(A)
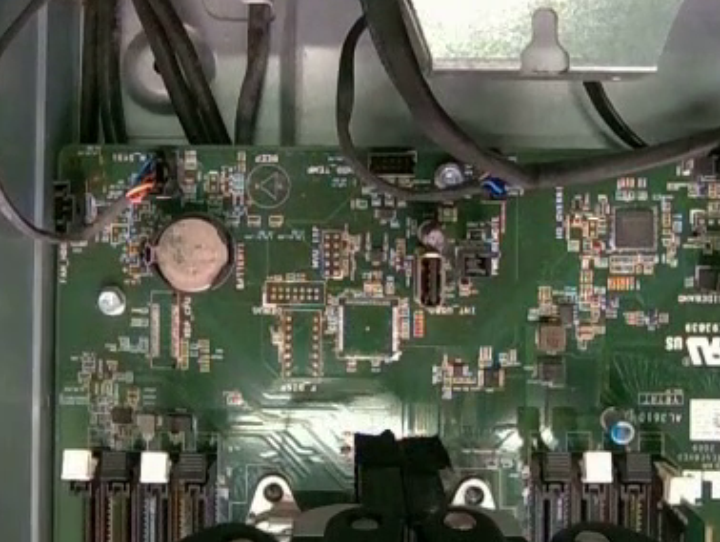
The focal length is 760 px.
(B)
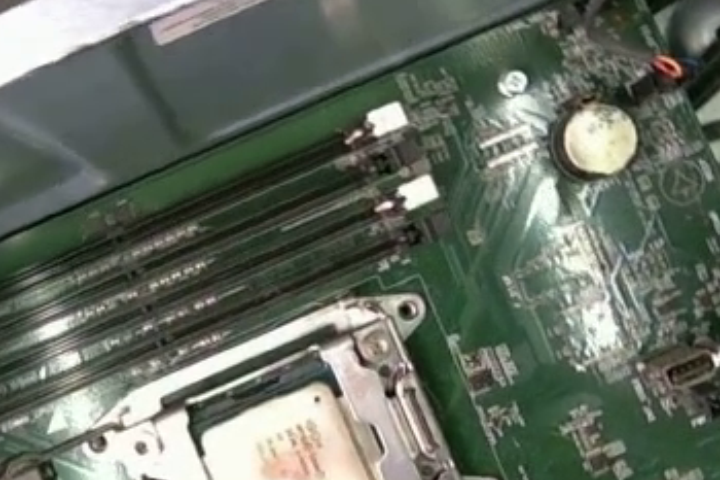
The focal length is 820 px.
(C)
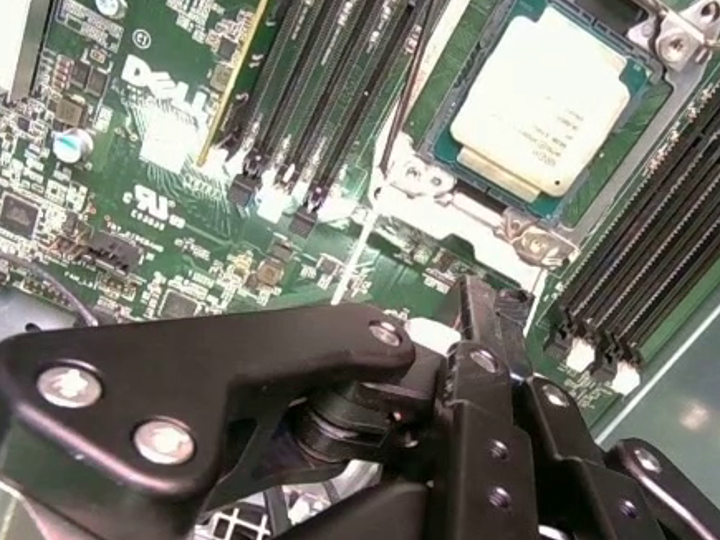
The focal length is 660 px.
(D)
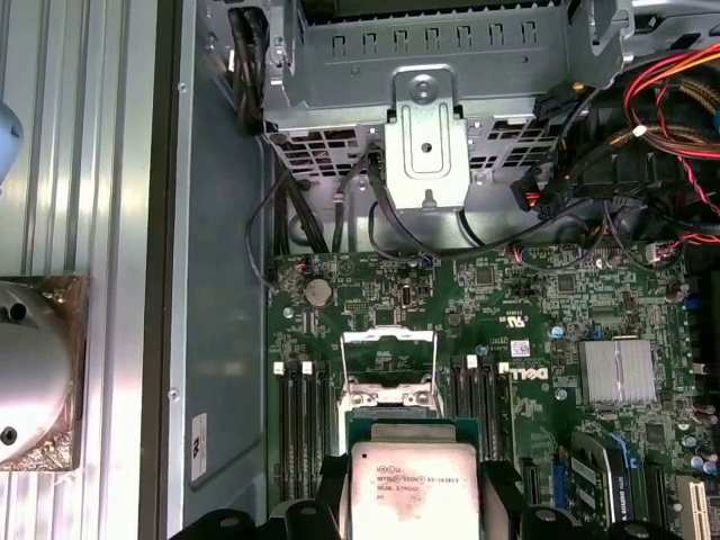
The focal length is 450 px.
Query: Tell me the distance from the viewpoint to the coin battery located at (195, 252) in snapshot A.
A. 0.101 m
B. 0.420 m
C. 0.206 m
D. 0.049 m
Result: C. 0.206 m
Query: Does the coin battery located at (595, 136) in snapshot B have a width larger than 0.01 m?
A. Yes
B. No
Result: A. Yes
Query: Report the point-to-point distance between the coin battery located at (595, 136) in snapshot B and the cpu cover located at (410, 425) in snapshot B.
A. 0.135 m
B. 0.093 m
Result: B. 0.093 m
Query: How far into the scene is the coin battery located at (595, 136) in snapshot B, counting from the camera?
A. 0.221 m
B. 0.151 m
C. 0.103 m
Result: A. 0.221 m
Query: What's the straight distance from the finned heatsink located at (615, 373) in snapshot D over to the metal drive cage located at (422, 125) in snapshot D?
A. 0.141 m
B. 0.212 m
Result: B. 0.212 m
